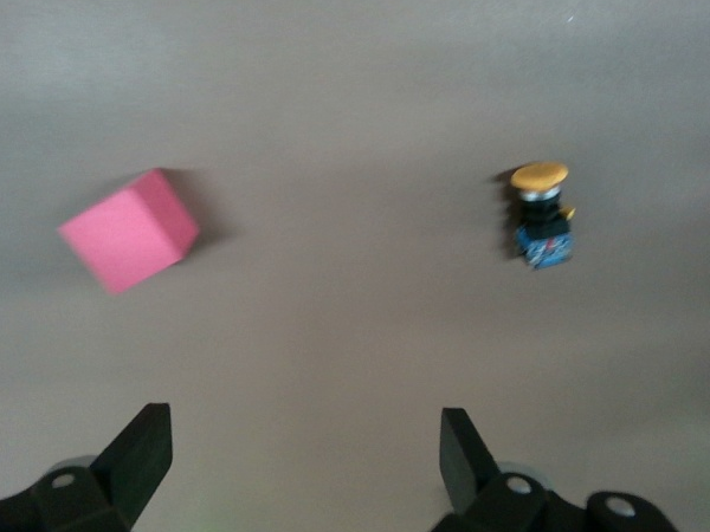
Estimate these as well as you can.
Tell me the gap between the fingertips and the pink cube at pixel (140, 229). 206 mm.
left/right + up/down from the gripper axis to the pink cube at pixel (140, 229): Left by 121 mm, up by 69 mm.
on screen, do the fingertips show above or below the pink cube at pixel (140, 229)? Below.
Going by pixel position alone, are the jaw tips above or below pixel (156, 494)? Above.
